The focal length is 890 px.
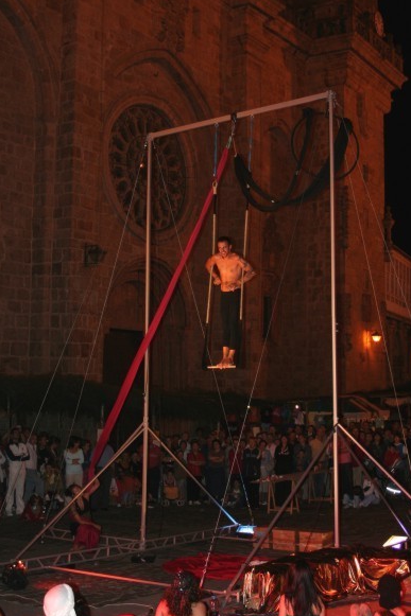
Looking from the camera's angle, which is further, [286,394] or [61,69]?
[286,394]

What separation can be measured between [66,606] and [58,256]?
15.8m

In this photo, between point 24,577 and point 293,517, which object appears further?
point 293,517

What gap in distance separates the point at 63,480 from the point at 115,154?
979 centimetres

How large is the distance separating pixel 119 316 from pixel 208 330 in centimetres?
1057

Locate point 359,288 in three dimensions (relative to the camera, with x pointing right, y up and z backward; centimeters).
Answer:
(533, 66, -3097)

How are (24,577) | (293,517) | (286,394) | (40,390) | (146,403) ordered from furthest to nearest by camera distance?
1. (286,394)
2. (40,390)
3. (293,517)
4. (146,403)
5. (24,577)

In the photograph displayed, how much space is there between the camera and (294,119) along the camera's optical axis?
2965 centimetres

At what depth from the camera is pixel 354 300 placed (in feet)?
99.9

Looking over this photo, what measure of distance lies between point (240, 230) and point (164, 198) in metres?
2.60

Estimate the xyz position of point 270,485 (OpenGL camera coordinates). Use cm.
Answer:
(121, -330, -1667)

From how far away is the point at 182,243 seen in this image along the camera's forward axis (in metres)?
25.0

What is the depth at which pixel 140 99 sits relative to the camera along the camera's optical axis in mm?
23699

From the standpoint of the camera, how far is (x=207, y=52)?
2559cm

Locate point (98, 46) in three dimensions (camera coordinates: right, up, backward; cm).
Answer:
(-255, 623, -2119)

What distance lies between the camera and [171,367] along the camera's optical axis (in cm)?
2459

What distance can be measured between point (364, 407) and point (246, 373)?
12.3 feet

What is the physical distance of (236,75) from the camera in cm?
2638

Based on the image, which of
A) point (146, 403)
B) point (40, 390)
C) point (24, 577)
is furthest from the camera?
point (40, 390)

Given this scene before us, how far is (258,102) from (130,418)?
36.8 feet

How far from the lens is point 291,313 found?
30.1 metres

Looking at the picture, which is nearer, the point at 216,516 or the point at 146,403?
the point at 146,403

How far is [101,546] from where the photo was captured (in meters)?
12.3
